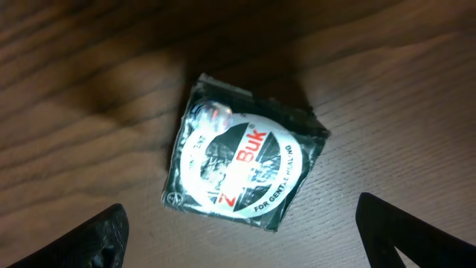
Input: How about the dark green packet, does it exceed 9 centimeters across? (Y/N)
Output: N
